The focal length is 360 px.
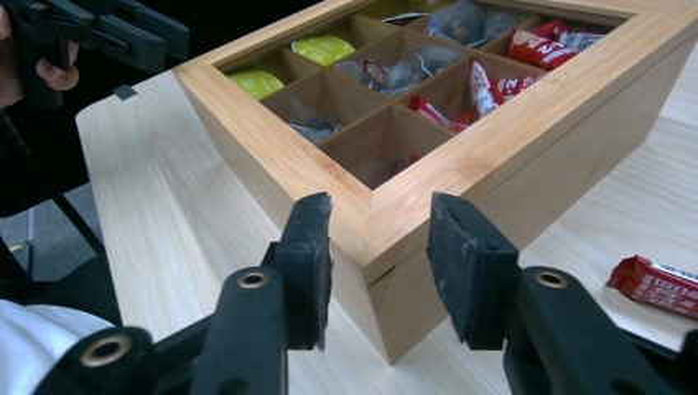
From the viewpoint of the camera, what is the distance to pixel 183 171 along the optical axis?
317 millimetres

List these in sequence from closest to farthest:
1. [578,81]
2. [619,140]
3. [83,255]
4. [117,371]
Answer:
1. [117,371]
2. [578,81]
3. [619,140]
4. [83,255]

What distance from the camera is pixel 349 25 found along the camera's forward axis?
30.5 centimetres

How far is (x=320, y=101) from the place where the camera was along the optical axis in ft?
0.80

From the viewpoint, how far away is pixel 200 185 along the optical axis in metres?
0.30

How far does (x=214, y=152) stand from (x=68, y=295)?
0.19 meters

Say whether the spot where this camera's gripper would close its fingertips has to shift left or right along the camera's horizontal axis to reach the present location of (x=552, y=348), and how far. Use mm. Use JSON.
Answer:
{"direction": "right", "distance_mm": 21}

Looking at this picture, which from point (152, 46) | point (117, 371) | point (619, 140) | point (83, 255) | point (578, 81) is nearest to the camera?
point (117, 371)

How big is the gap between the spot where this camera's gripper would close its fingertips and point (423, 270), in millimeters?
40

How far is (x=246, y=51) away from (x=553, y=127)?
0.22 meters

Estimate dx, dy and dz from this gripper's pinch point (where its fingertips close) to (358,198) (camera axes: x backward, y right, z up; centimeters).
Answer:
(-1.9, -0.5, 0.6)

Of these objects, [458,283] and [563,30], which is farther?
[563,30]

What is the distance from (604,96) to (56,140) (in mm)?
1312

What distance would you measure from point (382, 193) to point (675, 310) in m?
0.14

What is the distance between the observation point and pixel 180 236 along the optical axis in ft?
0.86

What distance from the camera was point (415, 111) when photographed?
0.20m

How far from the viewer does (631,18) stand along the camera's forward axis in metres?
0.19

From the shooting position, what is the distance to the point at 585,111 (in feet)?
0.50

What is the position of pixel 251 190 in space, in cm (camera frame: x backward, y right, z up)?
(-26.0, -7.1, 0.5)

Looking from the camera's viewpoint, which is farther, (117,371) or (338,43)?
(338,43)

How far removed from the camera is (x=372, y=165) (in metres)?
0.21

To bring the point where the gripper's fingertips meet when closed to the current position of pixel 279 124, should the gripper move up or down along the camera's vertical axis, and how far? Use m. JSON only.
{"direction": "up", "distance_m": 0.042}

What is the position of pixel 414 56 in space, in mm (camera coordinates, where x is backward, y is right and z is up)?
(-234, 43, 92)

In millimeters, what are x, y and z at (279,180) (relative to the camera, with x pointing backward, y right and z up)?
(-148, -29, 7)

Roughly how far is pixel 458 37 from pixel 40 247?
5.054 feet

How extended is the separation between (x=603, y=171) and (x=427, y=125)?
127 millimetres

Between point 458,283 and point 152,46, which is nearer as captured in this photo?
point 458,283
